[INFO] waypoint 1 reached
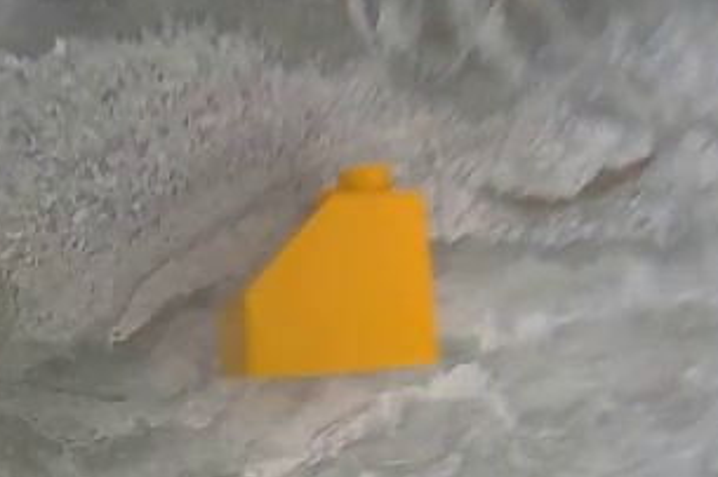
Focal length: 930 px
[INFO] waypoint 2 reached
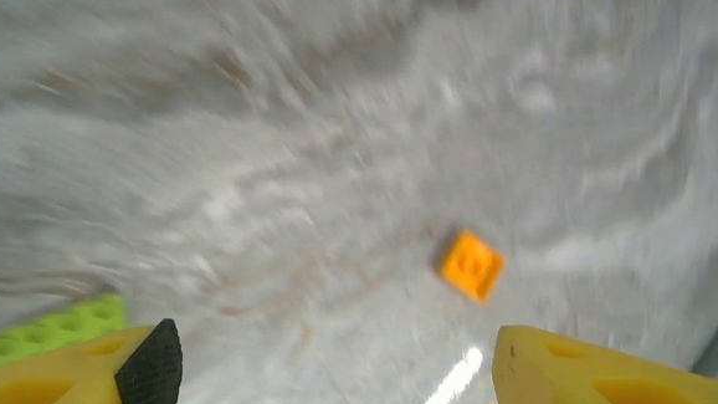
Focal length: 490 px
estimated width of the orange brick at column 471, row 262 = 36 mm
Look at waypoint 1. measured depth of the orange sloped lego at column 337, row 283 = 148 mm
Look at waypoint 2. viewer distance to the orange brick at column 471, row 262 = 302 mm
